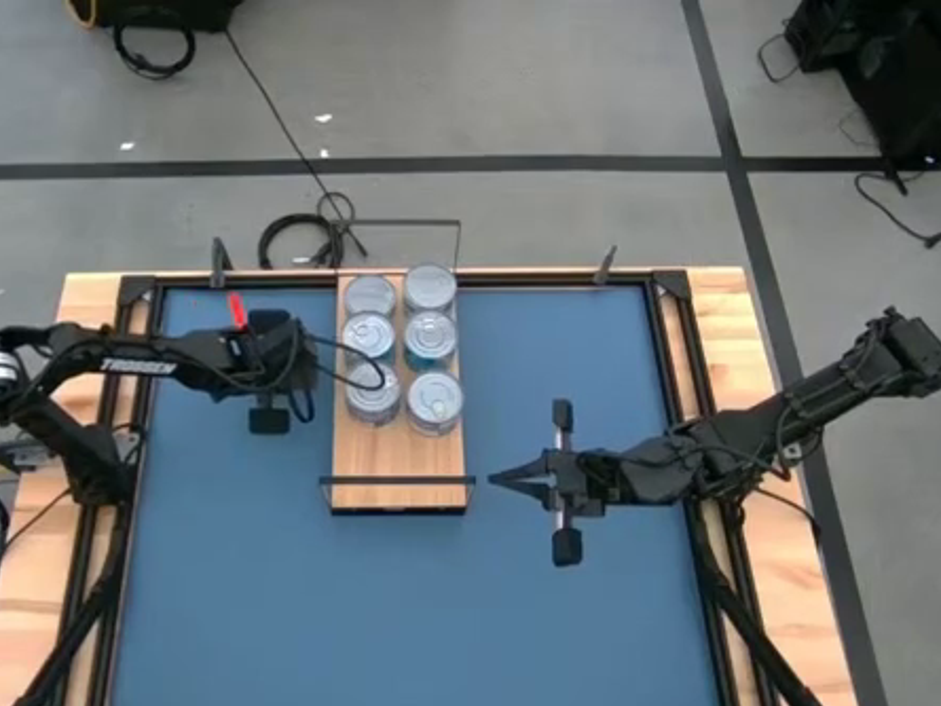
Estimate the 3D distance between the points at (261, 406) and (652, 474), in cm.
59.1
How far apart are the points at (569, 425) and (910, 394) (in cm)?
35.9
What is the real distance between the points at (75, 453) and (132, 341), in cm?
21.2
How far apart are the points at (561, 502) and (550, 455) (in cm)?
5.5
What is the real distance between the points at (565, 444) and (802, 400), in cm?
24.8
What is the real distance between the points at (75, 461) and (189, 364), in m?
0.227
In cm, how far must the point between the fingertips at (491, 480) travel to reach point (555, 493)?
7.7
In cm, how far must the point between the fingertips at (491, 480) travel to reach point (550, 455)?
7.9
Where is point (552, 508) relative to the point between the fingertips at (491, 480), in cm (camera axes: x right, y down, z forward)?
6.3, 2.5, -4.1
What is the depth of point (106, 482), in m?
0.930
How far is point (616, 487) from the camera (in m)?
0.730
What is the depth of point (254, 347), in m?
0.887
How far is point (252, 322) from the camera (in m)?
1.008
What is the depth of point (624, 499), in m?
0.735
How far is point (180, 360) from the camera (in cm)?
79.7
